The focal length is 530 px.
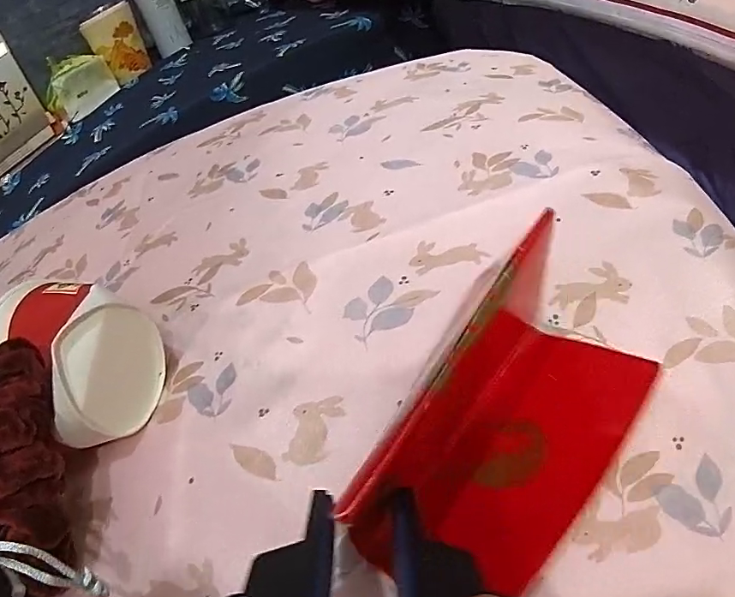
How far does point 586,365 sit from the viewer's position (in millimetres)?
147

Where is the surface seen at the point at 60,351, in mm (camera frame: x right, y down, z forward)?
(-105, 15, 161)

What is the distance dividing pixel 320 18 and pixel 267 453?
68.9cm

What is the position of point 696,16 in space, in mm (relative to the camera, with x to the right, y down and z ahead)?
(217, -200, 271)

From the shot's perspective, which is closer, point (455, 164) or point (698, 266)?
point (698, 266)

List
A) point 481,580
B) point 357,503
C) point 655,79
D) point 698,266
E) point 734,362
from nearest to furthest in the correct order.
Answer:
1. point 481,580
2. point 357,503
3. point 734,362
4. point 698,266
5. point 655,79

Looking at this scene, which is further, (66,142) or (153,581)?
(66,142)

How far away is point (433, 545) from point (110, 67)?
868 millimetres

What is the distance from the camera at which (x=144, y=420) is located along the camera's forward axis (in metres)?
0.184

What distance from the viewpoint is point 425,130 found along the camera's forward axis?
0.276 metres

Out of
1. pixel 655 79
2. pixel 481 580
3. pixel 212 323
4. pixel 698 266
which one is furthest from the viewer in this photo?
pixel 655 79

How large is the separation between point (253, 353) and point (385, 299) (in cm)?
5.3

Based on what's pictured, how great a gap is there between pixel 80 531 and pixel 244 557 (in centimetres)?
7.1

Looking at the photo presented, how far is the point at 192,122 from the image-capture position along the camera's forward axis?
547 millimetres

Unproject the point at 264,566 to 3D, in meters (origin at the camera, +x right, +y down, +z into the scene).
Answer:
(-0.018, 0.046, 0.083)

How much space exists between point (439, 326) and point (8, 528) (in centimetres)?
15.6

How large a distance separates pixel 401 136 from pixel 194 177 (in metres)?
0.130

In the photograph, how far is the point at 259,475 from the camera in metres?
0.155

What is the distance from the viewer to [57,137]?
637mm

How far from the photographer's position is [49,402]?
0.152m

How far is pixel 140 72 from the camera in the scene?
2.463 feet

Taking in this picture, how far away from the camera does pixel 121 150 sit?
515 millimetres

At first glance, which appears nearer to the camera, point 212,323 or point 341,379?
point 341,379
